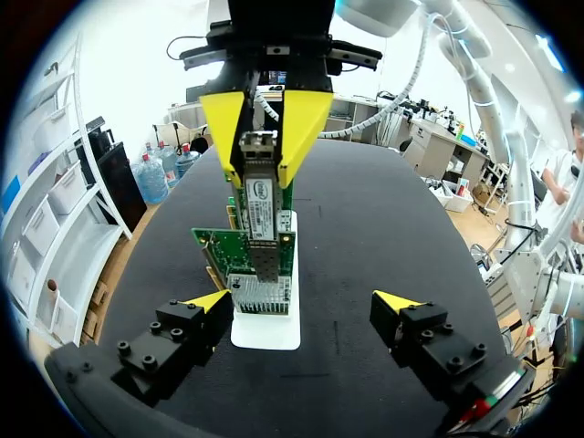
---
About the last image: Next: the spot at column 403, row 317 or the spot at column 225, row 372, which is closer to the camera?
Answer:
The spot at column 403, row 317.
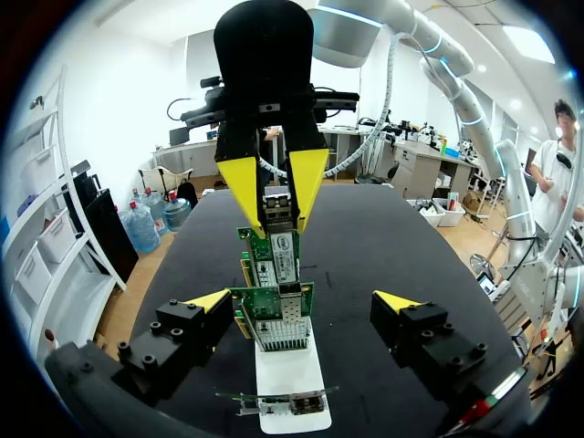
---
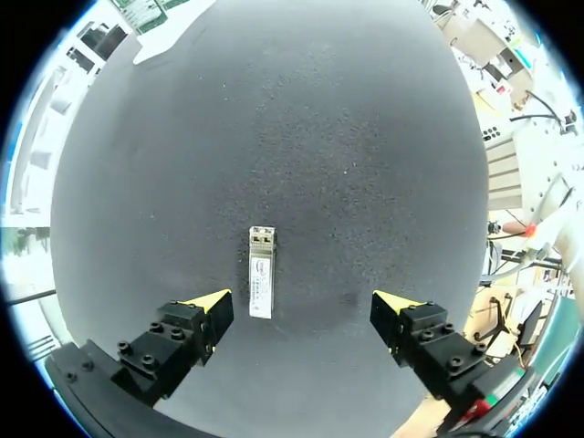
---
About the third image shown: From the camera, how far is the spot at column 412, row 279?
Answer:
111 millimetres.
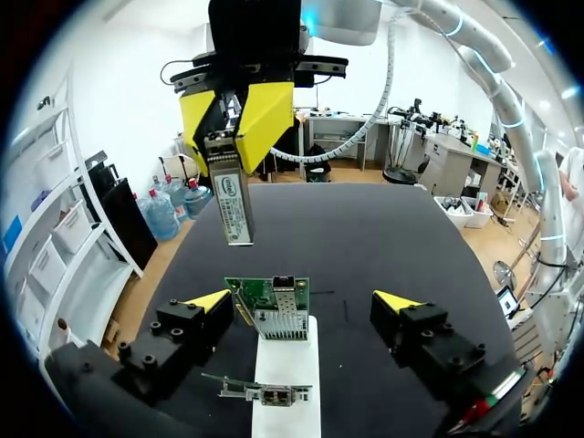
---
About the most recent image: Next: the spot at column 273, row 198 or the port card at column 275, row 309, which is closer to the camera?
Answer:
The port card at column 275, row 309.
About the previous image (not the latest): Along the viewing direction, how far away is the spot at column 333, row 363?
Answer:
108 millimetres.
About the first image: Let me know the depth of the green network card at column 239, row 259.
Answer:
126 millimetres.
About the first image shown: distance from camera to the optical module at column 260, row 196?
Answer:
88 millimetres.
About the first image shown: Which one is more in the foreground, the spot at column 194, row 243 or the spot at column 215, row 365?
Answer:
The spot at column 215, row 365.
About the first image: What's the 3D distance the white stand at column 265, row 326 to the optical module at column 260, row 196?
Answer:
174 millimetres.
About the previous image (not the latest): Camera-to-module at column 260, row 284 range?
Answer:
103 millimetres.
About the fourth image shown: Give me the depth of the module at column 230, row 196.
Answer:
78 millimetres.
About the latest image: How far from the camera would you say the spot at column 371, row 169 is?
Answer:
2658 millimetres.
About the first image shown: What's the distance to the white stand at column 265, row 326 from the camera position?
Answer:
197 millimetres.
